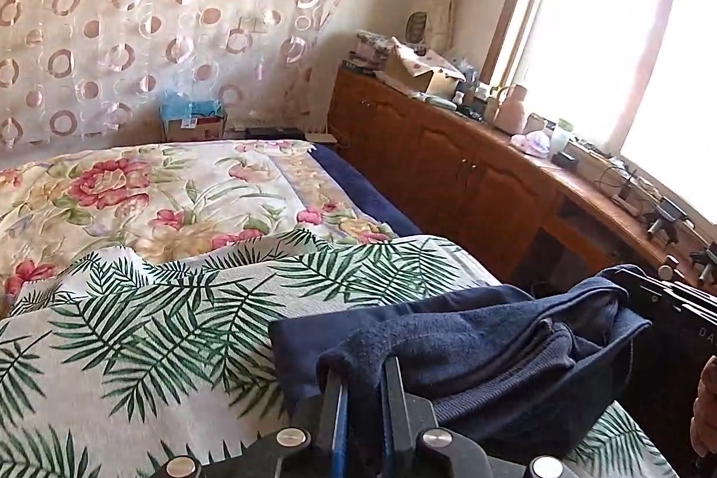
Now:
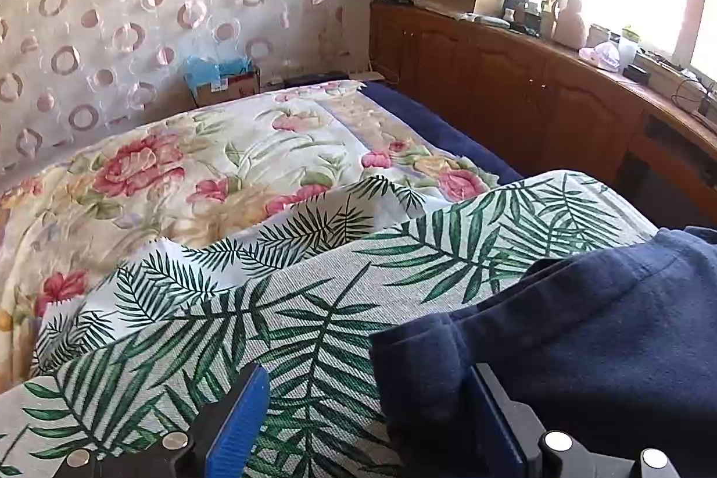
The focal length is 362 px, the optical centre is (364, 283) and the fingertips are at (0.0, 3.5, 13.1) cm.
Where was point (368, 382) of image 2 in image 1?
[263, 329]
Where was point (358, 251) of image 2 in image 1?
[270, 266]
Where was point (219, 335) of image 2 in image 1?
[186, 296]
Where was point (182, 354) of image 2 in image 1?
[163, 302]
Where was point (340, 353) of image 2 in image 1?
[250, 314]
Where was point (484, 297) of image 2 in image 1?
[337, 300]
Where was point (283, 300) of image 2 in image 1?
[223, 284]
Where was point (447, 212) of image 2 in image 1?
[329, 252]
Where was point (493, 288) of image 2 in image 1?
[344, 297]
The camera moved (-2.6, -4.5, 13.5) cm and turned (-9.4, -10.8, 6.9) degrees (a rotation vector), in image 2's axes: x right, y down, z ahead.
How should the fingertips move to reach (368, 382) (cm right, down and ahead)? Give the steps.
Match in image 1: (263, 329)
Lens distortion: small
Without the rotation = (263, 329) rotated by (9.4, 10.8, -6.9) degrees = (337, 276)
Shift in y = 276 − 382 = -106 px
Pixels from centre = 276 − 283 = -7 px
Depth = (focal length × move down − pixels from centre × move ahead) / shift = (362 × (-4.5) − (-7) × 13.5) / (-106) = (-1629 − (-94.5)) / (-106) = -1534.5 / (-106) = 14.5 cm
Right of the camera = (x − centre x) × depth / focal length = (368 − 364) × 14.5 / 362 = 0.2 cm
Down from the camera = (y − centre y) × depth / focal length = (382 − 283) × 14.5 / 362 = 4.0 cm
From the fingertips = (right, down, depth) − fingertips = (0.2, 4.0, 14.5) − (0.0, 3.5, 13.1) = (0.2, 0.5, 1.4) cm
Is that point where the fingertips would close? maybe
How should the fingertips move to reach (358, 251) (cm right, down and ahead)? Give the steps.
Match in image 1: (270, 266)
Lens distortion: small
Without the rotation = (270, 266) rotated by (9.4, 10.8, -6.9) degrees = (334, 214)
Shift in y = 214 − 251 = -37 px
Pixels from centre = 214 − 283 = -69 px
Depth = (focal length × move down − pixels from centre × move ahead) / shift = (362 × (-4.5) − (-69) × 13.5) / (-37) = (-1629 − (-931.5)) / (-37) = -697.5 / (-37) = 18.9 cm
Right of the camera = (x − centre x) × depth / focal length = (358 − 364) × 18.9 / 362 = -0.3 cm
Down from the camera = (y − centre y) × depth / focal length = (251 − 283) × 18.9 / 362 = -1.7 cm
From the fingertips = (right, down, depth) − fingertips = (-0.3, -1.7, 18.9) − (0.0, 3.5, 13.1) = (-0.3, -5.2, 5.8) cm
Is that point where the fingertips would close? no
